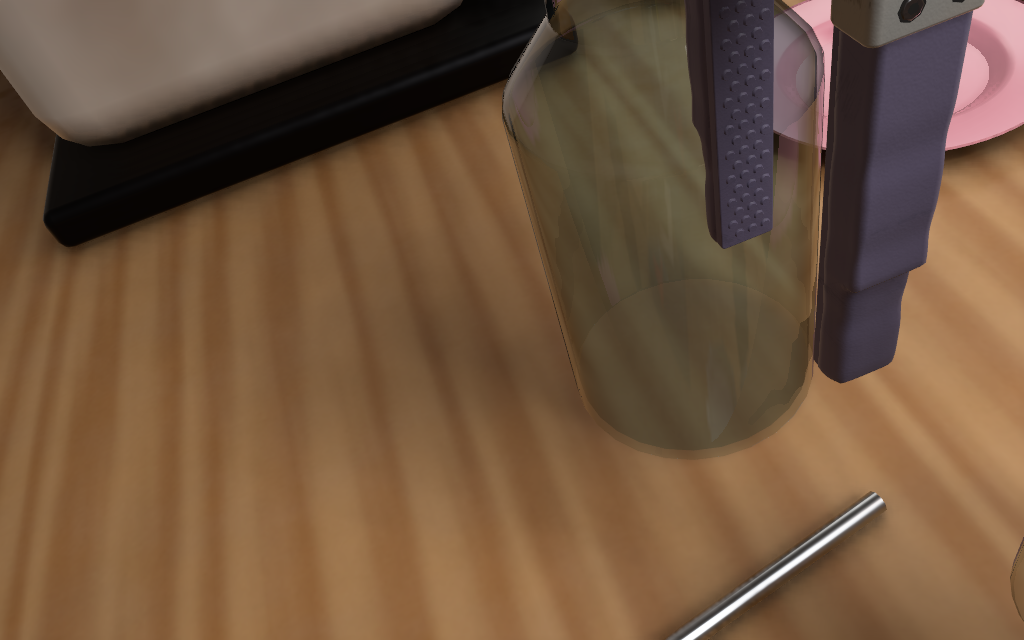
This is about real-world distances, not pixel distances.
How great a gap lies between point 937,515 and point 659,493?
11.5 centimetres

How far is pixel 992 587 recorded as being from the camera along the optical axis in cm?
32.7

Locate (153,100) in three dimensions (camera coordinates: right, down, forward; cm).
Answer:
(-26.3, -16.1, 61.9)

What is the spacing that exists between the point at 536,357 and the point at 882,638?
21.5cm

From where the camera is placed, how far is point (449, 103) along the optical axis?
2.178ft

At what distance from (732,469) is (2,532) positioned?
0.393 m

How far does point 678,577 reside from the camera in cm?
35.9

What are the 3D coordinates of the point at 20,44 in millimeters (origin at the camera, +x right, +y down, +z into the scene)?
(-331, -186, 568)

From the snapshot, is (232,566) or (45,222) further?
(45,222)

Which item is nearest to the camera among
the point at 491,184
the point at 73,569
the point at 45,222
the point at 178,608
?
the point at 178,608

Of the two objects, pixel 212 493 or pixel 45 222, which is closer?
pixel 212 493

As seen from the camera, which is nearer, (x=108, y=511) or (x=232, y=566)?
(x=232, y=566)

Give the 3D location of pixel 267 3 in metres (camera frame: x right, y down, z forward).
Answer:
(-0.173, -0.224, 0.597)

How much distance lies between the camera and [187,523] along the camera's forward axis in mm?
439

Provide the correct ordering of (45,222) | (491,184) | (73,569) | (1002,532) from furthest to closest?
(45,222), (491,184), (73,569), (1002,532)

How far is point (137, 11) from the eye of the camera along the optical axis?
57.4cm

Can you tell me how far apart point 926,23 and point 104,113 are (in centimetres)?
60.7

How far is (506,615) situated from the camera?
365mm

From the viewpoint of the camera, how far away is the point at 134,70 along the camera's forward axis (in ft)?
1.963

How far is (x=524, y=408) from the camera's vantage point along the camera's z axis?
44.0 centimetres

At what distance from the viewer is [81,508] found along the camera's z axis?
463 millimetres

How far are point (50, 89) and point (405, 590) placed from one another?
1.472ft

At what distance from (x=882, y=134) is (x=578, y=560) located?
0.868 ft
